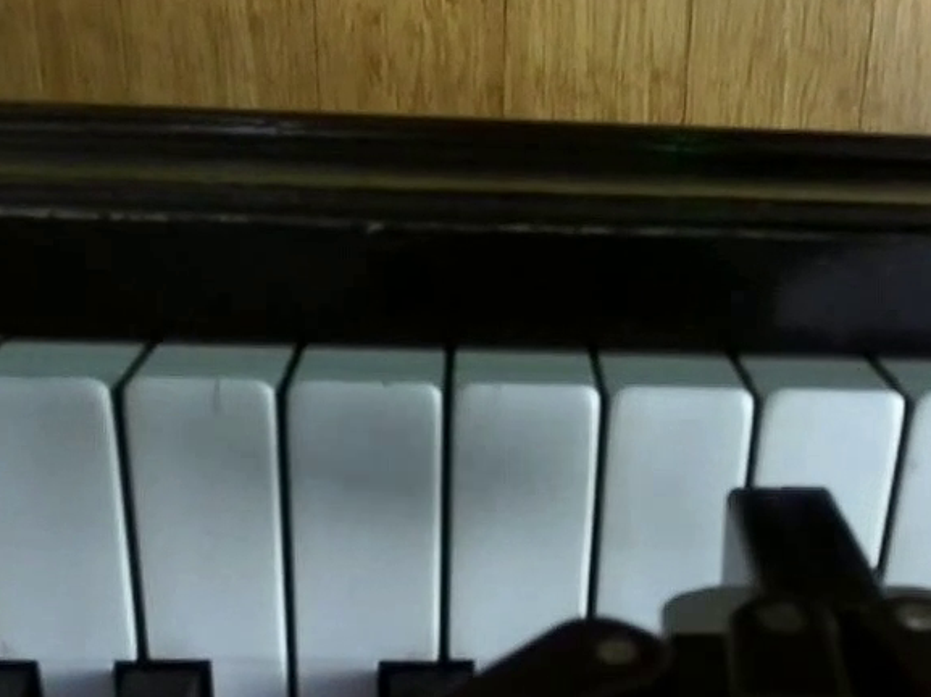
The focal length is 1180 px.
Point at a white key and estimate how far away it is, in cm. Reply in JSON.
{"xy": [202, 389], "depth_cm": 17.2}
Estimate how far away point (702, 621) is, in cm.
13.8
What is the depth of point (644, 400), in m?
0.178
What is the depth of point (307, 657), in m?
0.190
